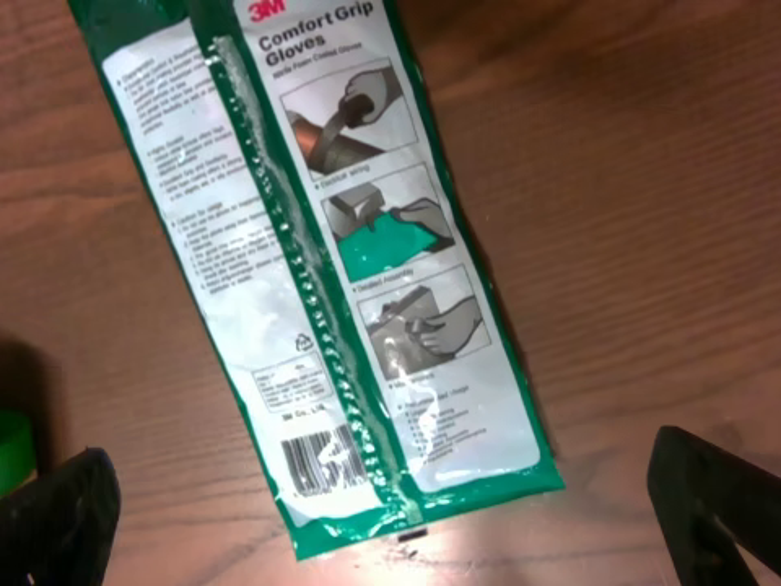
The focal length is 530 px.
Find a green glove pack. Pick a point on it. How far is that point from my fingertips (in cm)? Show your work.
Where the fingertips would meet: pixel (368, 484), depth ≈ 9.5 cm
Green glove pack: pixel (267, 98), depth ≈ 22.5 cm
Forward = object depth − fingertip depth = 22.5 − 9.5 = 13.0 cm
Right of the fingertips ≈ -4.3 cm
Down from the fingertips ≈ -11.7 cm
Straight-line distance = √(forward² + right² + down²) = √(13.0² + (-4.3)² + (-11.7)²) = 18.0 cm
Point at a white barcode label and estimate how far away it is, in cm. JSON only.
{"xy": [321, 454], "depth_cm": 25.3}
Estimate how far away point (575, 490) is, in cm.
26.1
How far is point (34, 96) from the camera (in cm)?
25.2
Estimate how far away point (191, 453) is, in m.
0.277
